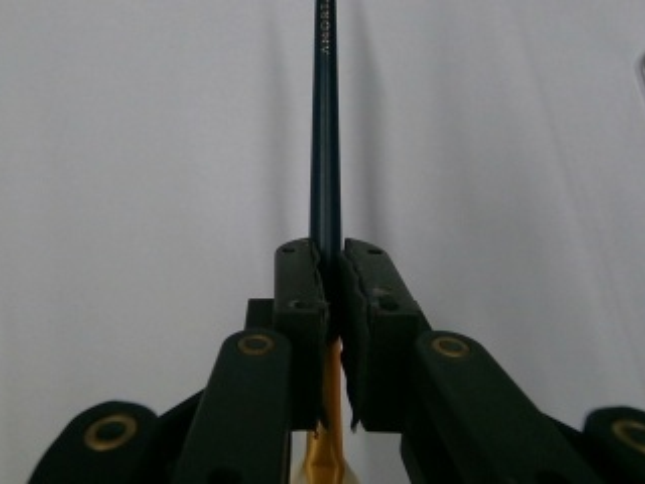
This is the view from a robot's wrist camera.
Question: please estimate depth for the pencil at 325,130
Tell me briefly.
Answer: About 3.6 in.

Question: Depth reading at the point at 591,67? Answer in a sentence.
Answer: The camera is 6.6 in from the point at 591,67.

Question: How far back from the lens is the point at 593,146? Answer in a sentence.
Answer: It's roughly 6.3 in from the lens.

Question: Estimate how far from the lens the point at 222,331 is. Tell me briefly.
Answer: 5.5 in.

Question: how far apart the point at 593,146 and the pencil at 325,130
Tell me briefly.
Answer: Just about 4.5 in.

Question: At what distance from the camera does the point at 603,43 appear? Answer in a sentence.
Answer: It's roughly 6.6 in from the lens.

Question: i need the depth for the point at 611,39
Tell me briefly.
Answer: Depth: 6.7 in.

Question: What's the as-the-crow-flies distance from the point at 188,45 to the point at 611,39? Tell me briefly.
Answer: Best guess: 6.1 in.

